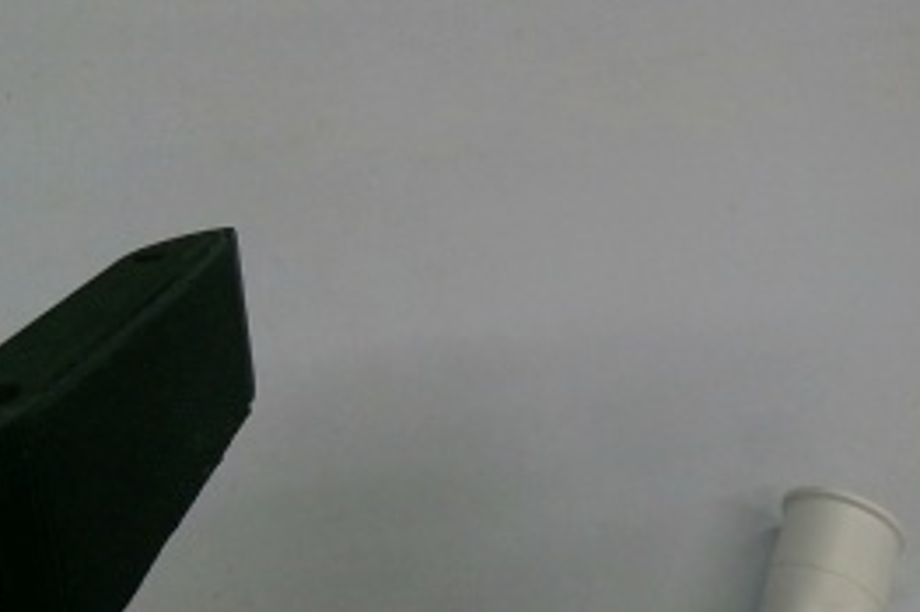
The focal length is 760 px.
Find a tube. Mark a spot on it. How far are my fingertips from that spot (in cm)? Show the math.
Where the fingertips would meet: at (614, 302), depth ≈ 11.4 cm
Tube: at (823, 575), depth ≈ 15.5 cm
Forward = object depth − fingertip depth = 15.5 − 11.4 = 4.1 cm
Right of the fingertips ≈ 4.6 cm
Down from the fingertips ≈ 5.9 cm
Distance = √(forward² + right² + down²) = √(4.1² + 4.6² + 5.9²) = 8.5 cm
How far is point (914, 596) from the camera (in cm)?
17.9
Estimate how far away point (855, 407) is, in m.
0.209
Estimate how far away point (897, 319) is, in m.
0.231
